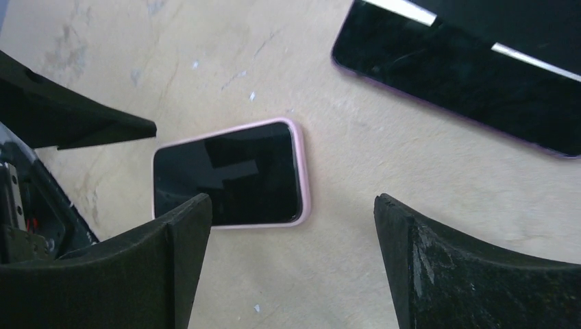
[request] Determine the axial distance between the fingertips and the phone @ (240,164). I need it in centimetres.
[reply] I'd say 6.0 centimetres.
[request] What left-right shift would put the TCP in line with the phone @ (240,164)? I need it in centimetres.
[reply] About 3.9 centimetres to the left, I think.
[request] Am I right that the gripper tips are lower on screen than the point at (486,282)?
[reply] No.
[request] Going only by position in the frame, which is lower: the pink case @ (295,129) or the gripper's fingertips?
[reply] In the frame, the gripper's fingertips appear lower than the pink case @ (295,129).
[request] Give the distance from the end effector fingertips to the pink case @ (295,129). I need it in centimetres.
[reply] It measures 6.8 centimetres.
